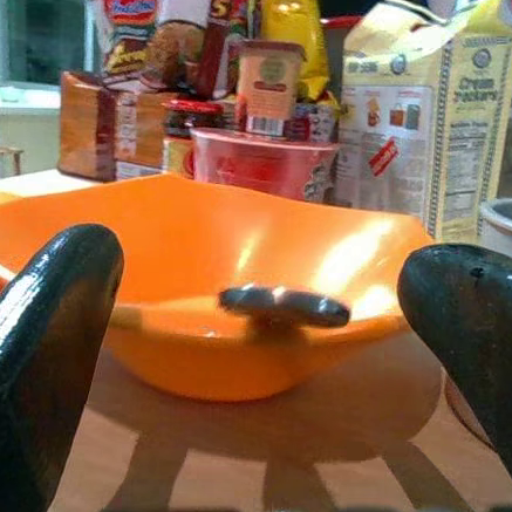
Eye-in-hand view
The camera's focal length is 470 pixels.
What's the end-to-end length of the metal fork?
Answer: 27 millimetres
